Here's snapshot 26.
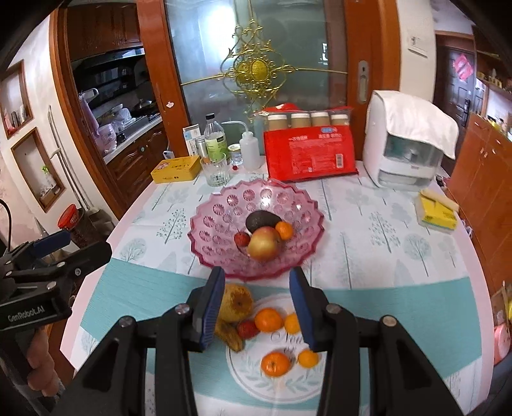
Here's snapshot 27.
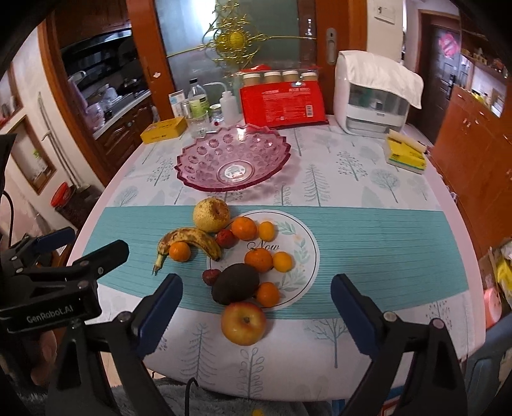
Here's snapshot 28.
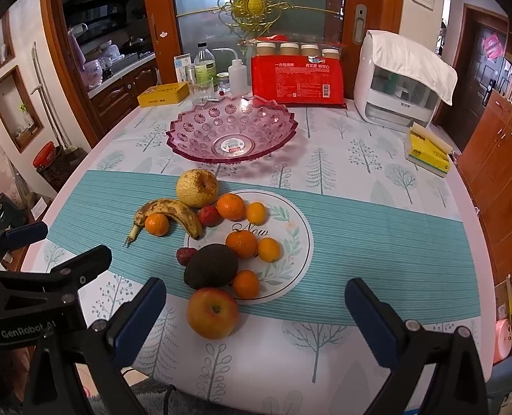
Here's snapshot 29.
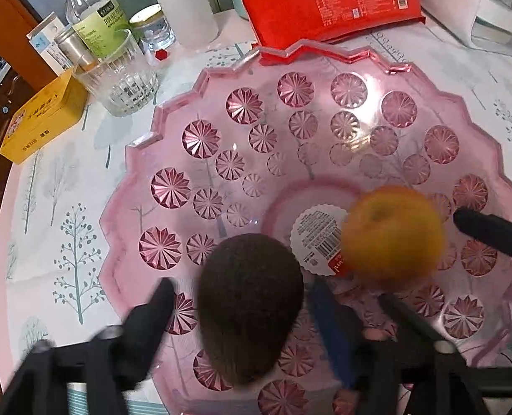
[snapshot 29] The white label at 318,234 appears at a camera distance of 18.5 cm.
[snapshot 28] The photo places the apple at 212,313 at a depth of 22.0 cm.
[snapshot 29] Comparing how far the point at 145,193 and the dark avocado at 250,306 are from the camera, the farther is the point at 145,193.
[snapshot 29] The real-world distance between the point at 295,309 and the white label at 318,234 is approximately 10.1 cm.
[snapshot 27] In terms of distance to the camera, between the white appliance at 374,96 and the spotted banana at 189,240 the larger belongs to the white appliance.
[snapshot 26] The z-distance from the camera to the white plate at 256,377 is 24.0 cm.
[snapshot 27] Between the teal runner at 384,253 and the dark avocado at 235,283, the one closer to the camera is the dark avocado.
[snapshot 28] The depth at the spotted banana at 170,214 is 34.1 cm.
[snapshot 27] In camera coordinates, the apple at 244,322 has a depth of 23.4 cm.
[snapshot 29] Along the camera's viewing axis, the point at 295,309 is 9.1 cm out.
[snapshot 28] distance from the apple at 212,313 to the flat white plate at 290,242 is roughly 16.5 cm
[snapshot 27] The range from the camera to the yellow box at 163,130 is 64.3 cm.
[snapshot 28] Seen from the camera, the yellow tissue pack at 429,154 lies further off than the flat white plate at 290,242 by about 7.7 cm.
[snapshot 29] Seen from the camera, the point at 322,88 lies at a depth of 18.7 cm.
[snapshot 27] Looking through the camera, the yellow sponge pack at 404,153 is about 42.6 cm away.
